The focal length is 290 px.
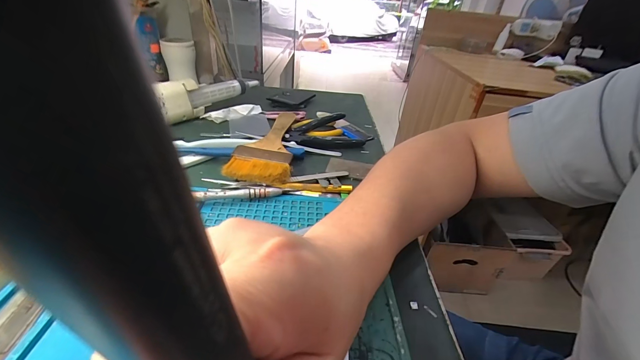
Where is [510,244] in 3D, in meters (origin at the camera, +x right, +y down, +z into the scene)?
(0.723, 0.243, 1.081)

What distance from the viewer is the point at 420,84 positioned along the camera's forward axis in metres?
0.995

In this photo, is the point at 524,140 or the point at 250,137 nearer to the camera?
the point at 524,140

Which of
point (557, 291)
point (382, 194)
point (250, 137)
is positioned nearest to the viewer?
point (382, 194)

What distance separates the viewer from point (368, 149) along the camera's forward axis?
381 mm

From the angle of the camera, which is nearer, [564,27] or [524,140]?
[524,140]

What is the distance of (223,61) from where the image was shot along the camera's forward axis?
1.734 feet

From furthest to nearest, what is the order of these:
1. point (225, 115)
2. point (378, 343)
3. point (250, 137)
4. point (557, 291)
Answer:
1. point (557, 291)
2. point (225, 115)
3. point (250, 137)
4. point (378, 343)

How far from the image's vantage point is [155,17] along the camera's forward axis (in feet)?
1.540

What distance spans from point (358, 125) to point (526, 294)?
42.81 inches

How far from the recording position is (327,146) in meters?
0.368

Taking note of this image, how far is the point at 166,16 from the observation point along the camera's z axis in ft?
1.661

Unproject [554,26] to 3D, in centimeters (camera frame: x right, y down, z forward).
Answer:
(78.2, -51.0, 94.9)

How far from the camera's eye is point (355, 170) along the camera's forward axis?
32.9 cm

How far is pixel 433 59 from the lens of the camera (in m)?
0.940

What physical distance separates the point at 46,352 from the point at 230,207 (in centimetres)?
14.4

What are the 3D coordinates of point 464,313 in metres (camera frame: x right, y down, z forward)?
(0.528, 0.489, 1.043)

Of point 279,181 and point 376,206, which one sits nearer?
point 376,206

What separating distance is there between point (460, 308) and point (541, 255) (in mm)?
357

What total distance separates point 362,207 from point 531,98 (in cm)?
67.3

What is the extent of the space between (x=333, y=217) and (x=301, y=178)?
120mm

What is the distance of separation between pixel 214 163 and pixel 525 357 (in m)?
0.505

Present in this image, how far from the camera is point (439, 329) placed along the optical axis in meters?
0.183
